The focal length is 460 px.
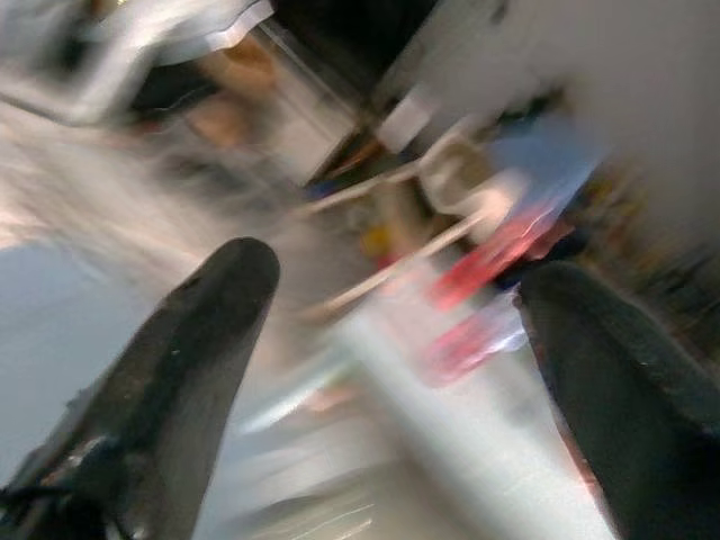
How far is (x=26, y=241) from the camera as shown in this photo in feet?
3.131

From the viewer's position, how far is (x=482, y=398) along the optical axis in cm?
83.7

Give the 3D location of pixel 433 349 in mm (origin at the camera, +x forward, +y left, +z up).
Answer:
(839, -133, -158)

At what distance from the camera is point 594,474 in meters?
0.077

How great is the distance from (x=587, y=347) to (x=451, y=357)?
792 millimetres

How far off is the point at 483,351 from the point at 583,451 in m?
0.756

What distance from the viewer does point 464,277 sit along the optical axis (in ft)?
3.407

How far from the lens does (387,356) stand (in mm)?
785

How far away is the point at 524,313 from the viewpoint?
0.103 m

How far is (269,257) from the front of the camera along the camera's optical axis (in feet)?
0.353

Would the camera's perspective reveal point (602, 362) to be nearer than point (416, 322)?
Yes

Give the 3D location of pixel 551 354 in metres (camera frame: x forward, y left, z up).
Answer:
(0.089, -0.037, -0.018)

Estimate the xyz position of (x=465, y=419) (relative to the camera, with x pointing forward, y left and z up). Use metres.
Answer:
(0.782, -0.178, -0.267)

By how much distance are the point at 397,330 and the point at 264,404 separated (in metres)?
0.341

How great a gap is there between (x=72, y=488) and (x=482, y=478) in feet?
2.602

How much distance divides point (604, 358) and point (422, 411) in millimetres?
748

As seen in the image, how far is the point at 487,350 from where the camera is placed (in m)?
0.800

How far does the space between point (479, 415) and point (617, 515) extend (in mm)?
787

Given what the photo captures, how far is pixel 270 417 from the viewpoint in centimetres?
93.1
